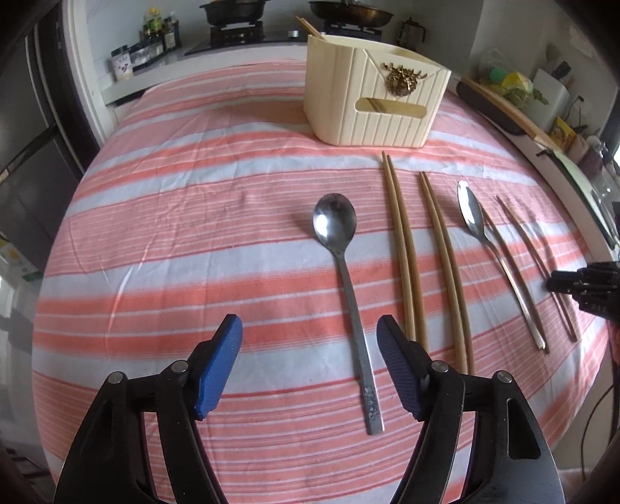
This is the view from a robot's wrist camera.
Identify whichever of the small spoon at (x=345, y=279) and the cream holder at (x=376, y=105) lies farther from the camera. the cream holder
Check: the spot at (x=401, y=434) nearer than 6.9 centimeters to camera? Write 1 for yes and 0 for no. 0
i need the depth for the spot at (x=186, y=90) around 36.2 centimeters
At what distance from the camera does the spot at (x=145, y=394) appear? around 6.0 centimeters
